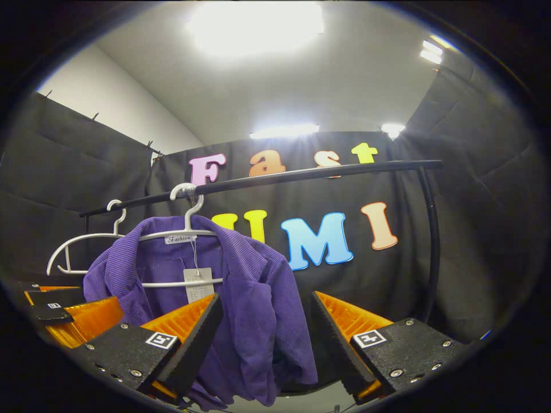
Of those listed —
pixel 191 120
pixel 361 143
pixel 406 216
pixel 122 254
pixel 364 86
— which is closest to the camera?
pixel 122 254

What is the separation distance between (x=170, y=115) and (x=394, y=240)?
9.881ft

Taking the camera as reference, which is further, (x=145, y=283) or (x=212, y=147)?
(x=212, y=147)

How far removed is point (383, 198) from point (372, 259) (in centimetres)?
39.7

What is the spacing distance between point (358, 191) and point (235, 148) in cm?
85.9

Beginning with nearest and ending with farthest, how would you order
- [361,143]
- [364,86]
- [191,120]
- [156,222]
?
[156,222], [361,143], [364,86], [191,120]

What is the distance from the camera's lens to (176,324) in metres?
0.080

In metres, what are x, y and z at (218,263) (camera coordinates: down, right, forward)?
(0.114, -0.100, 0.298)

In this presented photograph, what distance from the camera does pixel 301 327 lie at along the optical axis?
310mm

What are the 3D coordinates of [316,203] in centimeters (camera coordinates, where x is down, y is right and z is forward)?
(-2.0, 22.3, 97.9)

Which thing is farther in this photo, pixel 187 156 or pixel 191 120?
pixel 191 120

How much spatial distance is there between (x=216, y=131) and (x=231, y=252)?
3.013 meters

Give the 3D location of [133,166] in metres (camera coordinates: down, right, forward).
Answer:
(-0.326, -0.982, 0.968)

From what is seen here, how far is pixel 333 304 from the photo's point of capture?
0.377 ft

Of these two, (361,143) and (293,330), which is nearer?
(293,330)

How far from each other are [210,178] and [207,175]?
0.043 m

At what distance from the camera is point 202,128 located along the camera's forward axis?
258.9 cm

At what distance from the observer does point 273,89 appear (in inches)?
75.51

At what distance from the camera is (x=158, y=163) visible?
1149mm

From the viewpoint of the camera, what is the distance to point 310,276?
0.827 m

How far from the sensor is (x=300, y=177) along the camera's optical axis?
267 millimetres

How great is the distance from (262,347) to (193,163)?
4.039ft

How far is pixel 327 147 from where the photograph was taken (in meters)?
1.158
